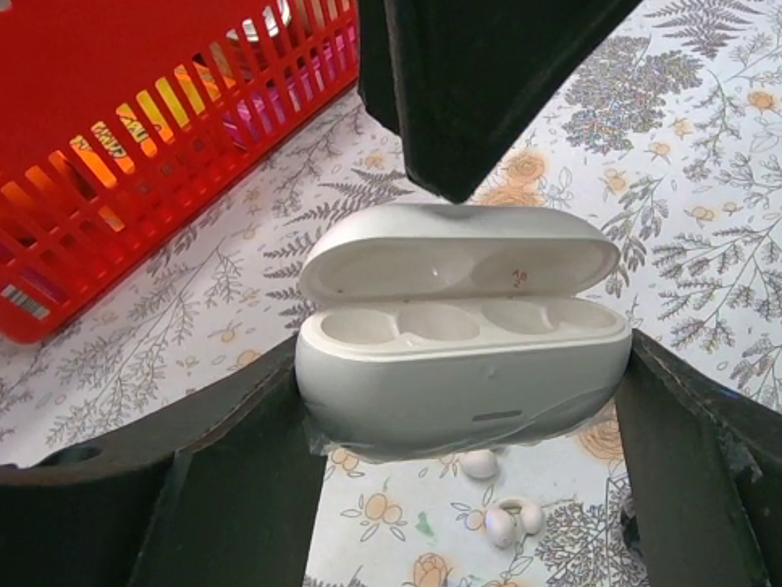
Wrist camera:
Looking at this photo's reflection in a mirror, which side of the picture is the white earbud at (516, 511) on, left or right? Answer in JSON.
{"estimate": "left"}
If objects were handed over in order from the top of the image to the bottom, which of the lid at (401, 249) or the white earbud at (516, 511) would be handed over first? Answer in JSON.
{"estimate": "the lid"}
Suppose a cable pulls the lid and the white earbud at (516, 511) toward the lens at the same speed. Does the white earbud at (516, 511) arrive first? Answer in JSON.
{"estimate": "no"}
